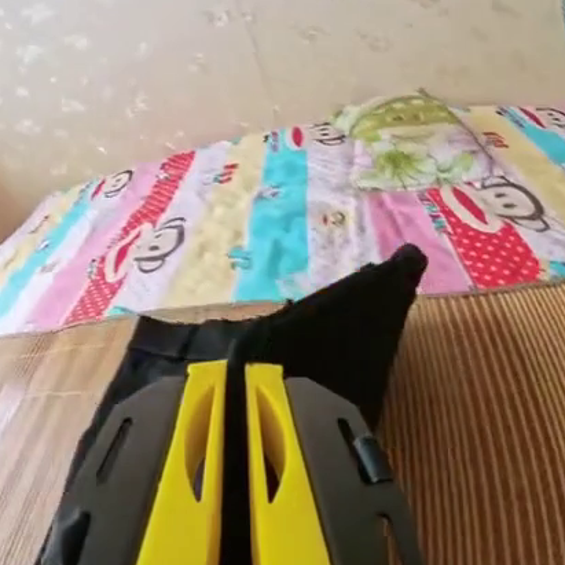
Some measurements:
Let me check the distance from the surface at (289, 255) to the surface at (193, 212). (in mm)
It comes to 281 millimetres.

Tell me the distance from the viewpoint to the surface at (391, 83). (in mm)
Depth: 946 millimetres.

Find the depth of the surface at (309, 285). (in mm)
Close to 509 millimetres.

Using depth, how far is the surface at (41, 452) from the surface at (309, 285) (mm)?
Around 399 millimetres.

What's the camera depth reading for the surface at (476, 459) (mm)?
Estimated at 278 millimetres.

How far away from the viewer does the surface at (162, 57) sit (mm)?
Approximately 945 millimetres.

